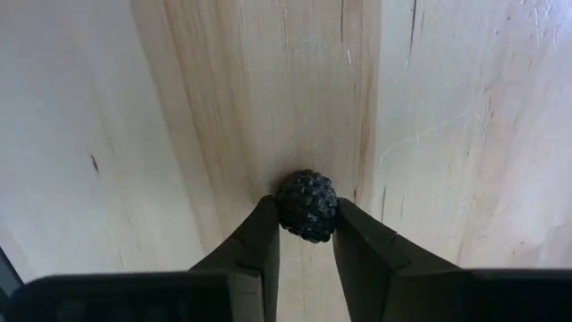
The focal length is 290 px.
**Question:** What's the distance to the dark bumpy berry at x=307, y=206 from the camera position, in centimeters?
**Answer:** 9.4 cm

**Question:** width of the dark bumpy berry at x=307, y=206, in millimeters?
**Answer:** 21 mm

